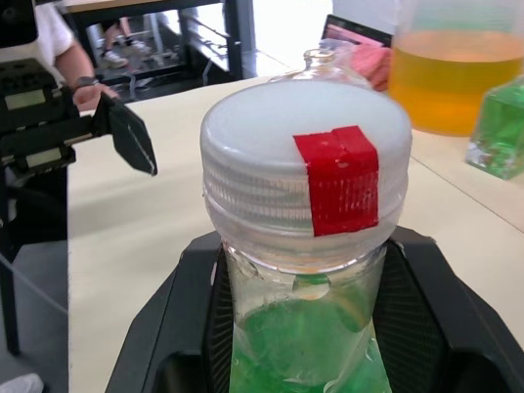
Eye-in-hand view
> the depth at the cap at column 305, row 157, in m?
It's about 0.058 meters away.
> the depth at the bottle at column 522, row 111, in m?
It's about 0.378 meters away.
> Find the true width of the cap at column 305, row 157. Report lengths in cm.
About 3.5 centimeters, judging by the image.
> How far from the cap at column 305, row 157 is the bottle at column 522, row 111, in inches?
Approximately 16.5 inches.
